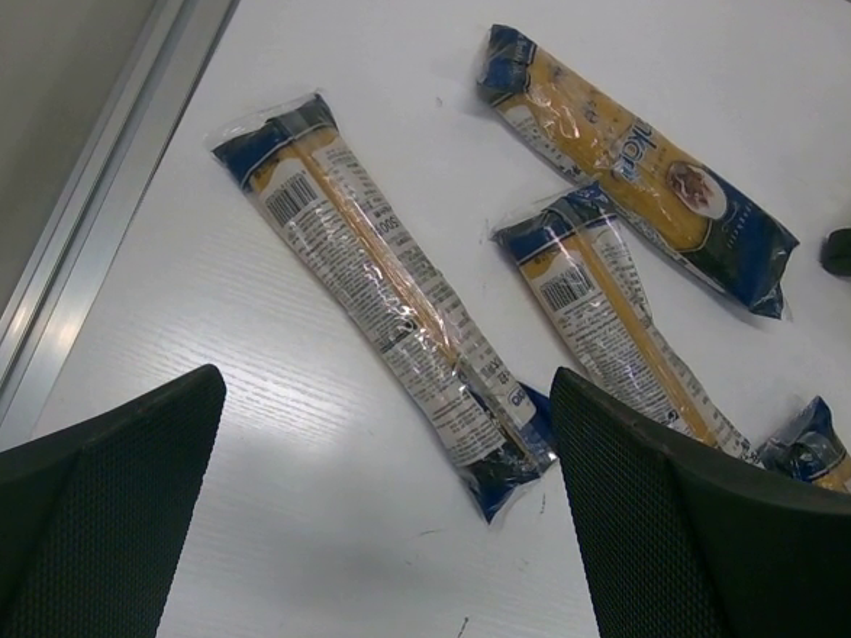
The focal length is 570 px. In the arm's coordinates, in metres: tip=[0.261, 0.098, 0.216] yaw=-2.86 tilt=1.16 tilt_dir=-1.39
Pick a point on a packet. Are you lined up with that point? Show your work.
Packet: pixel (700, 221)
Spot straight below the gripper: (320, 426)
Offset right in the picture ≈ 0.259 m
Offset up in the picture ≈ 0.146 m
Picture right, in the arm's axes = (cos(yaw), sin(yaw)) = (cos(-2.86), sin(-2.86)) = (-0.961, -0.278)
Picture up, in the arm's axes = (-sin(yaw), cos(yaw)) = (0.278, -0.961)
Move = offset right × picture right + offset up × picture up = 0.259 × (-0.961, -0.278) + 0.146 × (0.278, -0.961) = (-0.208, -0.212) m
New position = tip + move = (0.261, 0.098) + (-0.208, -0.212) = (0.053, -0.114) m
Length of the move = √((-0.208)² + (-0.212)²) = 0.297 m
Lined up (within 0.02 m)? 0.297 ≥ 0.02, so no
